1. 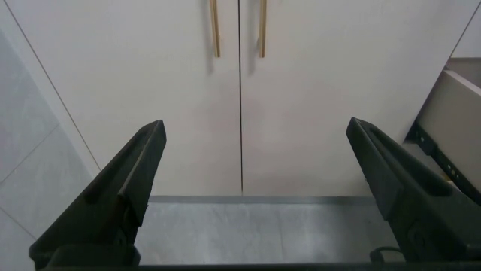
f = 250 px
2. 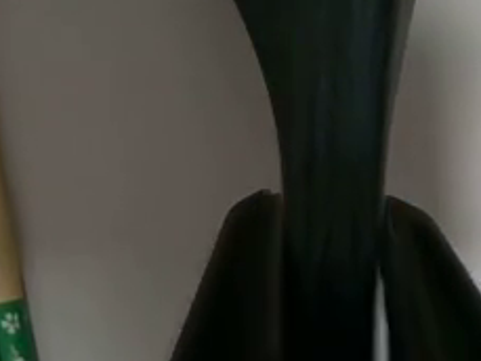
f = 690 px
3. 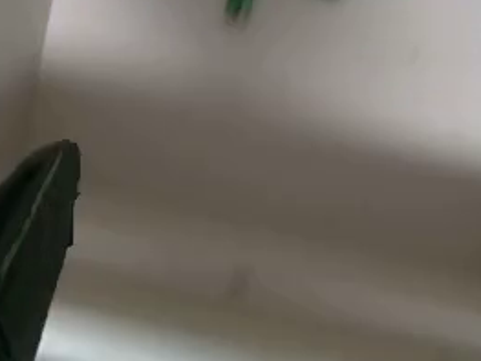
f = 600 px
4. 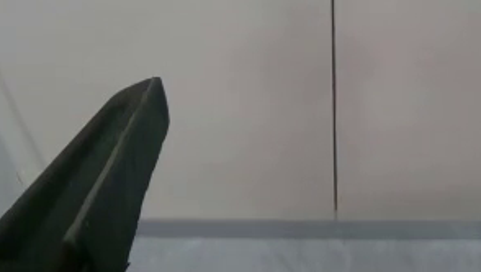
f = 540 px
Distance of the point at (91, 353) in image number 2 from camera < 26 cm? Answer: Yep.
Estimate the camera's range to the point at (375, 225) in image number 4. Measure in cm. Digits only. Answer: 87.6
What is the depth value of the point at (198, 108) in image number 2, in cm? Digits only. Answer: 15.5
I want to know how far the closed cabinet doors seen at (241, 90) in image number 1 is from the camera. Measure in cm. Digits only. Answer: 54.1
